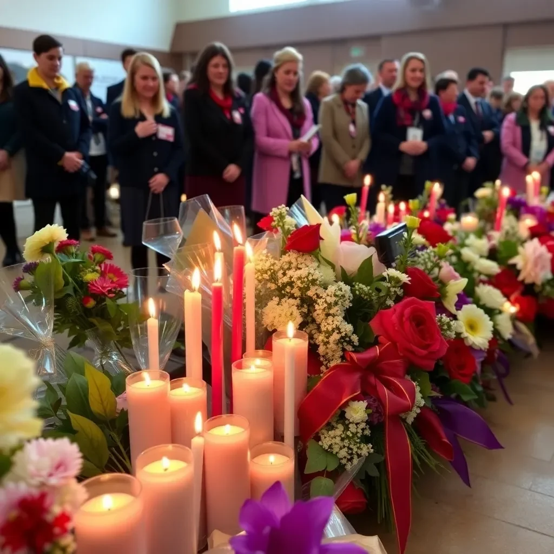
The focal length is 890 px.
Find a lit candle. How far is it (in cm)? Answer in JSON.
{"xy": [217, 342], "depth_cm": 168.1}
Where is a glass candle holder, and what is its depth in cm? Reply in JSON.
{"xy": [226, 470], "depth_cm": 153.3}
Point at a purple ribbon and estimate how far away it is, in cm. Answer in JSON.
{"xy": [463, 430], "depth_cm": 195.6}
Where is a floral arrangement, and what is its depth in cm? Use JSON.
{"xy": [76, 287], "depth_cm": 191.3}
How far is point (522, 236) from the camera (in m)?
2.850
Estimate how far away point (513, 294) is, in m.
2.685
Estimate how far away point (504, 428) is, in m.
2.279
